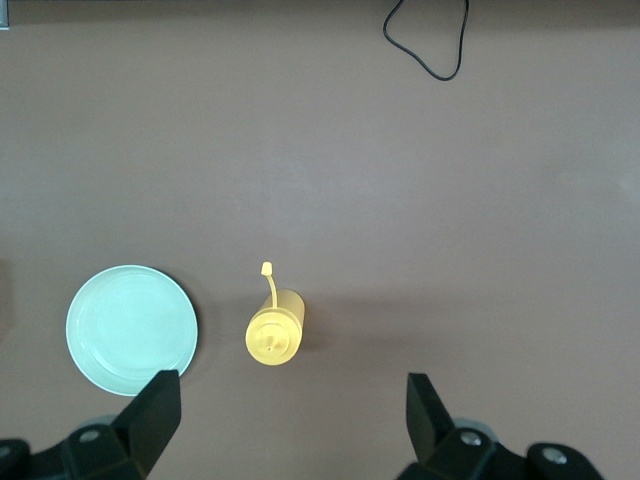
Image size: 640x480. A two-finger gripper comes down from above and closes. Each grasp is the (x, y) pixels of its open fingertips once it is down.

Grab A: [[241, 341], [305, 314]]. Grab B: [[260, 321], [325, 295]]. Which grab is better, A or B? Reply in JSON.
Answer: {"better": "A", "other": "finger_hits_object"}

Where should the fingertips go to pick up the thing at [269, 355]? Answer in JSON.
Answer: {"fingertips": [[247, 308], [308, 344]]}

